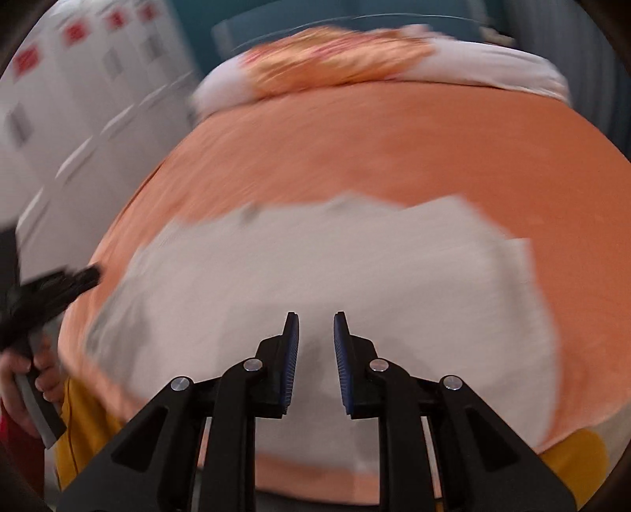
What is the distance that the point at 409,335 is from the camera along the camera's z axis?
0.172 meters

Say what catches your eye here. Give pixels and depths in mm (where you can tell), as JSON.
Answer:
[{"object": "orange bed cover", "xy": [394, 158], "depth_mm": 350}, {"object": "yellow sheet", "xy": [83, 425]}]

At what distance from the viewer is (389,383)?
0.068m

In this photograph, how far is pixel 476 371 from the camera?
135 millimetres

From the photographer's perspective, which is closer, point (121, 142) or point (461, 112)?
point (461, 112)

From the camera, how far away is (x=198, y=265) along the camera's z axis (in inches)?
11.40

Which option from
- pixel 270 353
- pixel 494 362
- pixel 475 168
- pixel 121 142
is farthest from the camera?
pixel 121 142

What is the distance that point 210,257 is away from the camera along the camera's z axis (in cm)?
29.3

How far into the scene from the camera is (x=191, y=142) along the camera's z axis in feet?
2.414

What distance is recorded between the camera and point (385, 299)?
19.7 cm

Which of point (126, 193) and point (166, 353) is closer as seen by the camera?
point (166, 353)

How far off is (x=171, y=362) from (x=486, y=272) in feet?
1.067

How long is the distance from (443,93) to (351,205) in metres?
0.602

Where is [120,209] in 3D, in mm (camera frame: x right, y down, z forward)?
(-1085, -263, 1016)

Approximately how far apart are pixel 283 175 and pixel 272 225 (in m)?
0.140

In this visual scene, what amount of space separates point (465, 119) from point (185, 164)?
2.430ft

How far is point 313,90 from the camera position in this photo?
778 mm

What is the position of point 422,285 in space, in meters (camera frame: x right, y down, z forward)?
(0.094, 0.026, 0.195)
